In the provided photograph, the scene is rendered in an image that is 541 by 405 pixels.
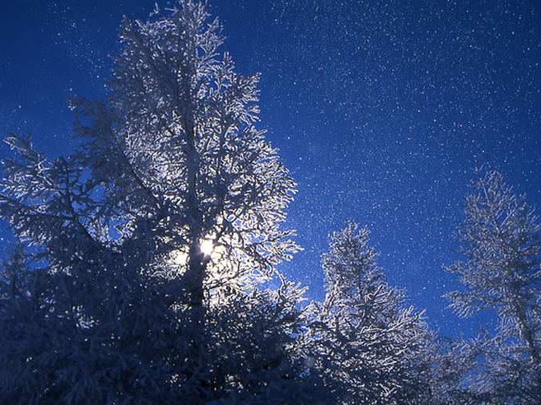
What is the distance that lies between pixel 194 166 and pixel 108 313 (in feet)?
9.95

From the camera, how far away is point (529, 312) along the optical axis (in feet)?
38.8

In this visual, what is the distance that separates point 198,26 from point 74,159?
16.8ft

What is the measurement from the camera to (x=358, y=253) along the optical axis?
50.4 feet

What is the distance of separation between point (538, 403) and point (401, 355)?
5.02 meters

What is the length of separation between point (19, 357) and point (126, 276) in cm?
165

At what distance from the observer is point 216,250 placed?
7.20 m

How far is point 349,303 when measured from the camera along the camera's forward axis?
13010 mm

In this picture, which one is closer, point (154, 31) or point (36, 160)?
point (36, 160)

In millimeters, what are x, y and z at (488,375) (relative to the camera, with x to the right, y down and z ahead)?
(7340, 5851, 11890)

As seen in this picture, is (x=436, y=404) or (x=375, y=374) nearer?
(x=375, y=374)

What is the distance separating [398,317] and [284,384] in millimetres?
10124

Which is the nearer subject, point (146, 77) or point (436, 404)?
point (146, 77)

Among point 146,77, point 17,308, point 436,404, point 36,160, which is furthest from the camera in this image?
point 436,404

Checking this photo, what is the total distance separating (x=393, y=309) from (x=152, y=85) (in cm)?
1299

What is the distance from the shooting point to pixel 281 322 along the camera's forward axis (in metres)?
6.45

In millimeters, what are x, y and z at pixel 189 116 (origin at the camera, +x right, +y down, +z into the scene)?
(-1838, -1946, 7669)

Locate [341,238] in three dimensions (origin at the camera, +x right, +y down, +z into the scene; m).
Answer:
(3.24, 1.65, 15.82)

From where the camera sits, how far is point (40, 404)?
178 inches

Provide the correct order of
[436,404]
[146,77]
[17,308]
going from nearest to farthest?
[17,308] → [146,77] → [436,404]

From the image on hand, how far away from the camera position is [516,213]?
1259 cm

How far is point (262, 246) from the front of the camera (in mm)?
7308

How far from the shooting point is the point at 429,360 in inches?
534
